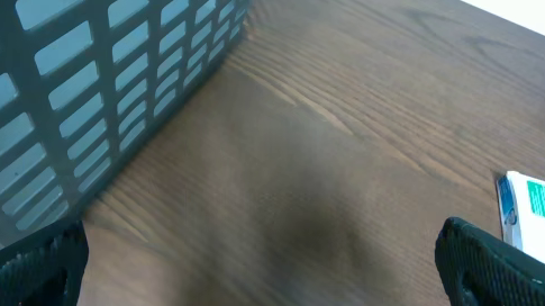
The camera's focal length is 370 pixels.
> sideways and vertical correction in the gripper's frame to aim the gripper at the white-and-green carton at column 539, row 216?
23.1 centimetres to the right, 13.8 centimetres down
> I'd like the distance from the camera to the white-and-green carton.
29.7 centimetres
